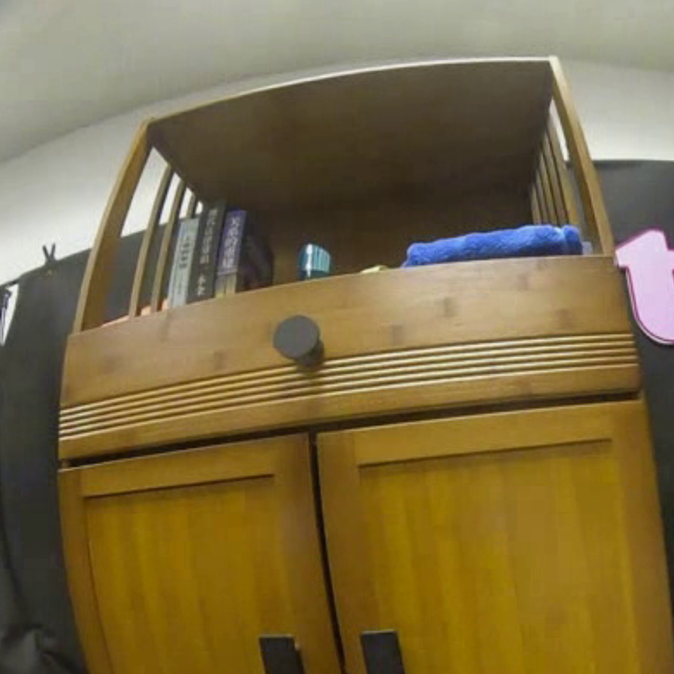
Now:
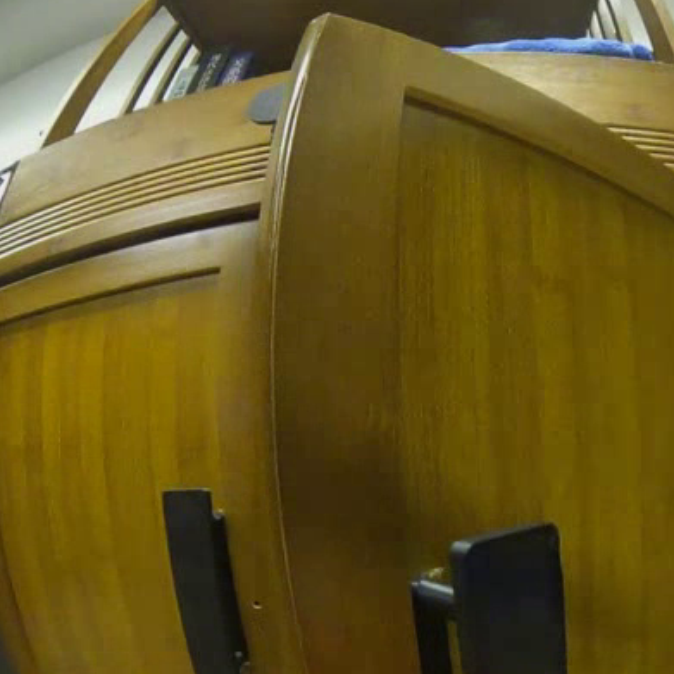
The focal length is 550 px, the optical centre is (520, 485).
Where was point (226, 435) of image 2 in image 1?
[296, 598]
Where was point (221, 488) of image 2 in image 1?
[298, 634]
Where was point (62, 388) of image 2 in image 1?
[157, 556]
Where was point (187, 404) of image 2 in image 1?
[263, 573]
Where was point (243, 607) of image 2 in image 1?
out of view
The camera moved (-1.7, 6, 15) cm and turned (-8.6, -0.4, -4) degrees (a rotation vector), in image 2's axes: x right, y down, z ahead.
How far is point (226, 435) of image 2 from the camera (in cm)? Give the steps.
Match in image 1: (296, 598)
Lens distortion: too large to triangulate
Depth by eye ≈ 29.1 cm
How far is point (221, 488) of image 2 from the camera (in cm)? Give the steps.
Match in image 1: (298, 634)
Lens distortion: too large to triangulate
Depth by eye ≈ 29.4 cm
